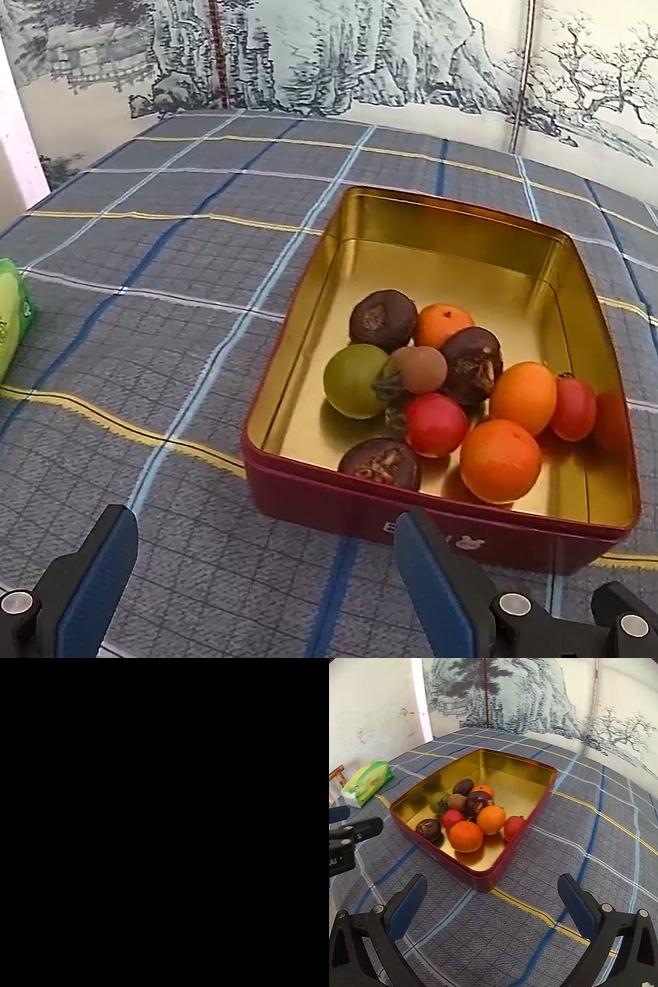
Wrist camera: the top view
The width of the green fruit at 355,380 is 27mm.
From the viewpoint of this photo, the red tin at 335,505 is 171mm away.
